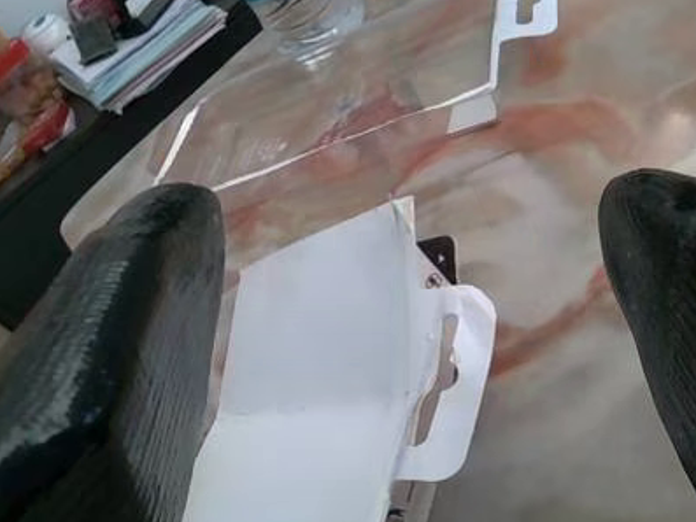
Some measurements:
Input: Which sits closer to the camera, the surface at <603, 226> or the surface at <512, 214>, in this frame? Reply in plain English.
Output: The surface at <603, 226> is closest.
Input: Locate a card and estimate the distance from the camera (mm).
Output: <311, 417>, 199 mm
